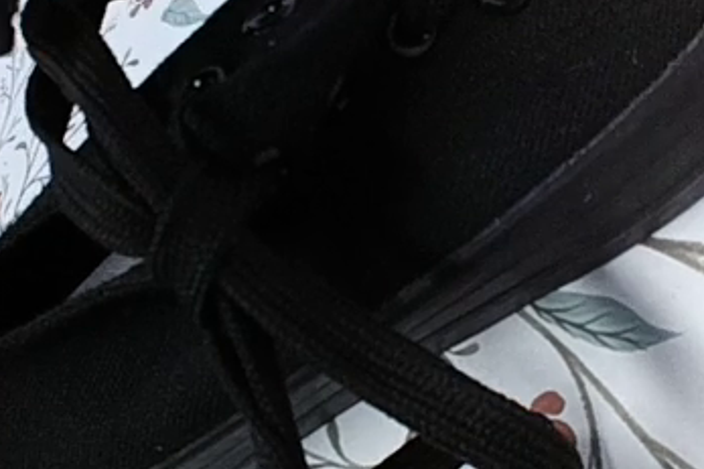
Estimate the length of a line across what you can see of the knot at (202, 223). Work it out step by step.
Actual span ≈ 1.5 cm
Endpoints: (170, 287), (226, 177)
Span in the image = √((226 - 170)² + (287 - 177)²) = 123 px
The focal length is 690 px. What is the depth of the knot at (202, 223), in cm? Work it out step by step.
Distance = focal length × actual span / span in the image = 690 × 1.5 / 123 = 8.4 cm
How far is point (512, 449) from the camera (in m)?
0.072
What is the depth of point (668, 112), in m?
0.089
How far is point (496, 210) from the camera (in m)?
0.095
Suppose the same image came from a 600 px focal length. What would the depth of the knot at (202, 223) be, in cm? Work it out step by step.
Distance = focal length × actual span / span in the image = 600 × 1.5 / 123 = 7.3 cm
